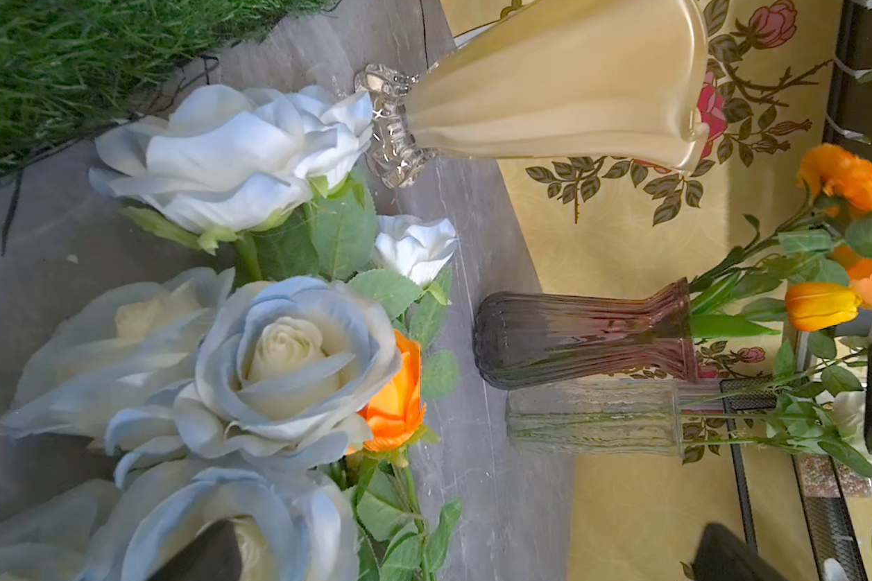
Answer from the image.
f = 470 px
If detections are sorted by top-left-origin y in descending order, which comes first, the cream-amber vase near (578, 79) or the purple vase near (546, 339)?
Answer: the purple vase
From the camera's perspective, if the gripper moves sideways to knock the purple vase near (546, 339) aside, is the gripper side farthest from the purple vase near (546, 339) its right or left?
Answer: left
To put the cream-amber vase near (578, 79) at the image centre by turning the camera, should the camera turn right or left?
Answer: right
